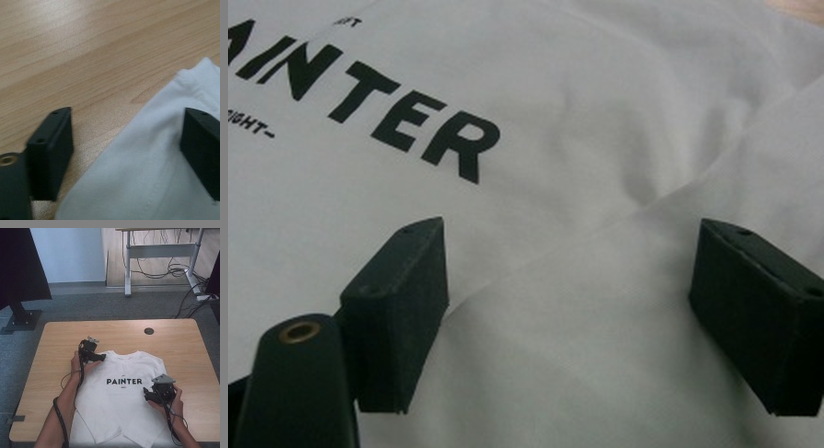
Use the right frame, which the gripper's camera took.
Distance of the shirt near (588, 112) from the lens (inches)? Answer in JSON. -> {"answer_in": 5.5}
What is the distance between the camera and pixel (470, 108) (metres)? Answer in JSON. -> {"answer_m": 0.140}
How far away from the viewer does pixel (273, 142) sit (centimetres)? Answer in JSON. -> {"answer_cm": 13.1}
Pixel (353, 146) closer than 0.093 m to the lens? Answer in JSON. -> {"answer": false}
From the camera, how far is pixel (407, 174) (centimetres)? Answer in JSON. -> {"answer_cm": 12.7}
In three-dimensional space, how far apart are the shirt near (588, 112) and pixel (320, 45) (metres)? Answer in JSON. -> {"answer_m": 0.106}
